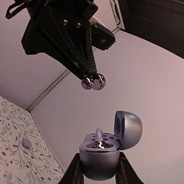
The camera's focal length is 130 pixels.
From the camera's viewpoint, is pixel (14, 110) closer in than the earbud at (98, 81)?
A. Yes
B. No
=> B
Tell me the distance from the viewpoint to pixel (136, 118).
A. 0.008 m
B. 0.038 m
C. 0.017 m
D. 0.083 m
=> D
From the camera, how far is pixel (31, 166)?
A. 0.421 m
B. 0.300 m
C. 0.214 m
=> A
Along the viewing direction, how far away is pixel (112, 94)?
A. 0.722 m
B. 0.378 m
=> A
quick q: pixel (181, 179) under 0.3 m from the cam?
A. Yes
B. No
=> B
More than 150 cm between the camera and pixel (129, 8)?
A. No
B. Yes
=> B
